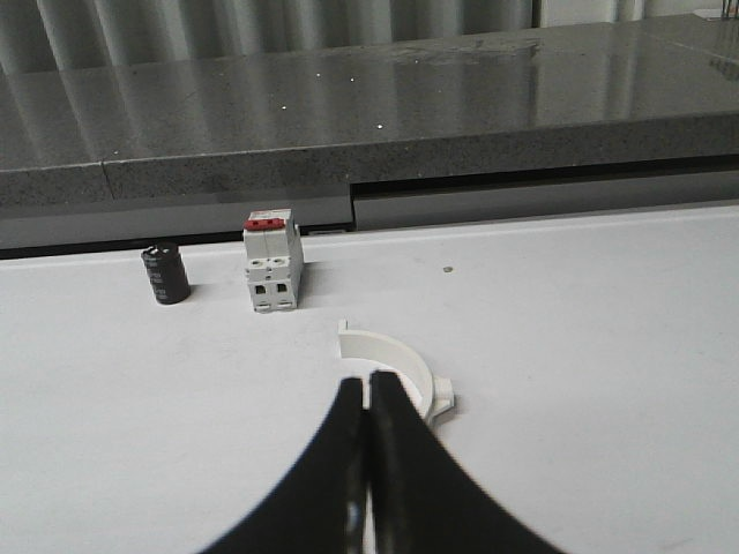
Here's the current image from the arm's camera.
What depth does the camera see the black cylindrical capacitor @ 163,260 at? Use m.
0.478 m

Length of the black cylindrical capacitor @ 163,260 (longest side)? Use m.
0.052 m

